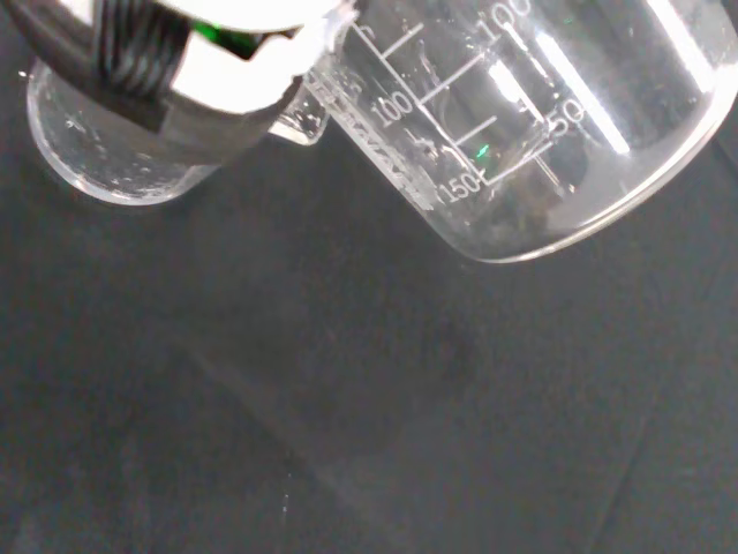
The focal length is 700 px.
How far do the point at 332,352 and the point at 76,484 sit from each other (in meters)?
0.106

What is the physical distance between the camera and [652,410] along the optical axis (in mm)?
404

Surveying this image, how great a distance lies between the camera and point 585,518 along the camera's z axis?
36.0cm

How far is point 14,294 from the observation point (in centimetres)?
22.7

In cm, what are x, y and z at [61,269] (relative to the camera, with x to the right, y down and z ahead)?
(-10.3, -0.3, 23.6)

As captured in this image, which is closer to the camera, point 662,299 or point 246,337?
point 246,337

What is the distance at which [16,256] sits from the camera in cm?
22.9

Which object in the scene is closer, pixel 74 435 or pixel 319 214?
pixel 74 435

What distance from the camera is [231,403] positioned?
10.33 inches

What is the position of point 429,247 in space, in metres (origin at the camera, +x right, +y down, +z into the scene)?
(0.027, -0.014, 0.329)

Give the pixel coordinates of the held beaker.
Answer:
[519,128]

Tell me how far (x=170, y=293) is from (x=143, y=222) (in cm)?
2.7

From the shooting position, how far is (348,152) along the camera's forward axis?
1.020 feet

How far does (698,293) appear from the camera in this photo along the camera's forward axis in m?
0.447

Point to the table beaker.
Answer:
(104, 156)

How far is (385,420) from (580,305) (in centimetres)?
14.2

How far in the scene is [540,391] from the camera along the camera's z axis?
35.5 centimetres

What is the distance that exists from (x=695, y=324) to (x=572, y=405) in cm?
12.7

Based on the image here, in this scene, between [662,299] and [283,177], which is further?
[662,299]
